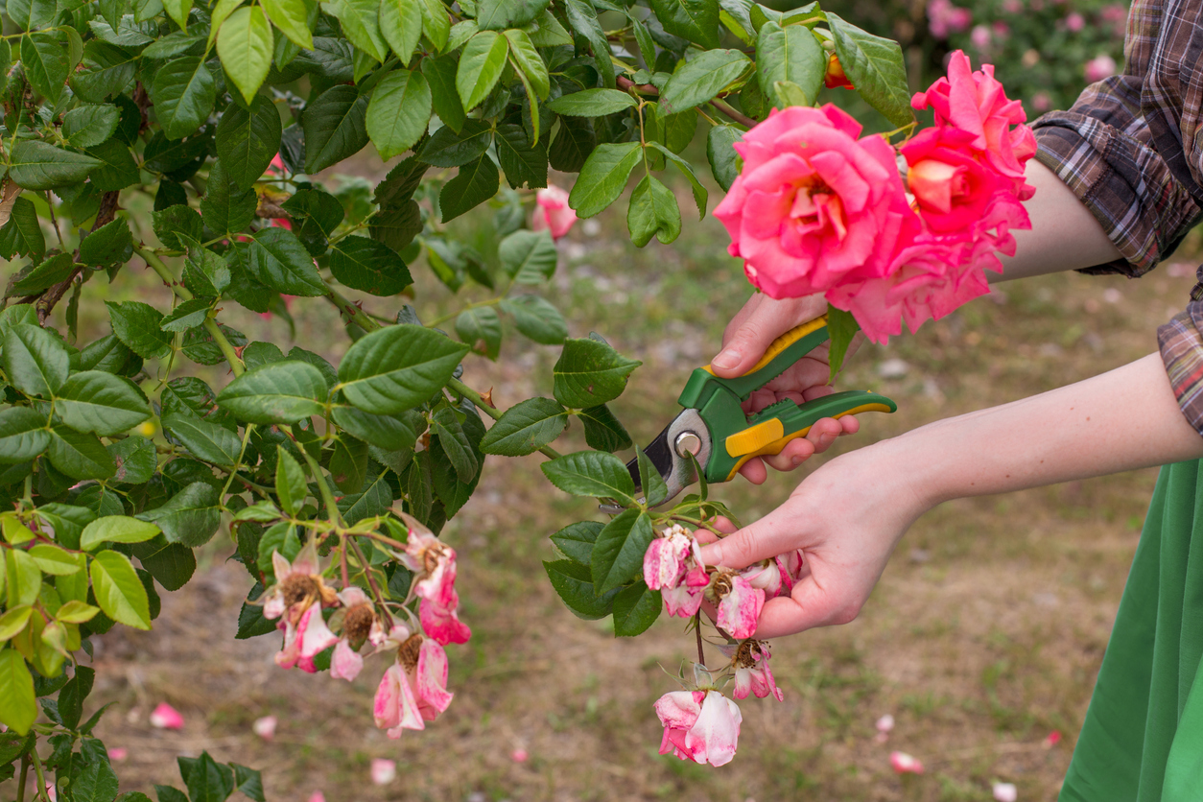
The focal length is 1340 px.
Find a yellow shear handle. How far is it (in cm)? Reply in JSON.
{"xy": [777, 436], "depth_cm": 98.5}
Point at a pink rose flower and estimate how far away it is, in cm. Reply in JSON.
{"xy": [813, 202], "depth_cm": 69.4}
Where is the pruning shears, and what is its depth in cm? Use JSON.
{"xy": [740, 431], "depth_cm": 97.0}
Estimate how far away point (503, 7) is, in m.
0.77
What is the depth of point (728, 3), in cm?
83.5
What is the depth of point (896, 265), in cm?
69.6
